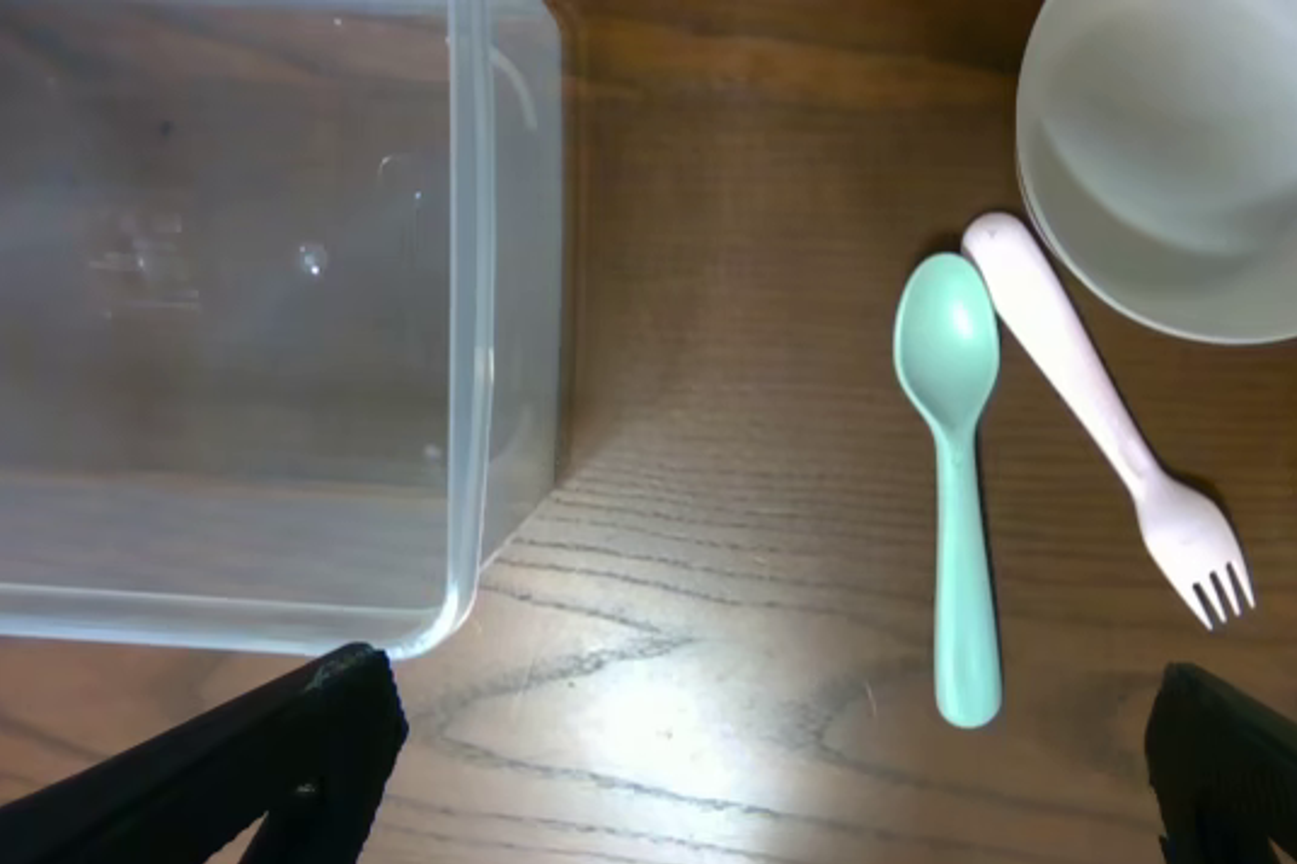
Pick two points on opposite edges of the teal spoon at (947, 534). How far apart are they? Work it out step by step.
Actual span ≈ 16.0 cm
Opposite edges: (947, 252), (947, 720)
Span in pixels = 720 − 252 = 468 px
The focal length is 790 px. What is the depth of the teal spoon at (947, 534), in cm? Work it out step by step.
Distance from the camera = focal length × actual span ÷ span in pixels = 790 × 16.0 ÷ 468 = 27.0 cm
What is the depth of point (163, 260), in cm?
26.9
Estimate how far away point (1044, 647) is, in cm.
27.1
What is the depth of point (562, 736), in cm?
28.8
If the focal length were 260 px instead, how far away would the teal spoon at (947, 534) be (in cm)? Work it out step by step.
Distance from the camera = focal length × actual span ÷ span in pixels = 260 × 16.0 ÷ 468 = 8.9 cm
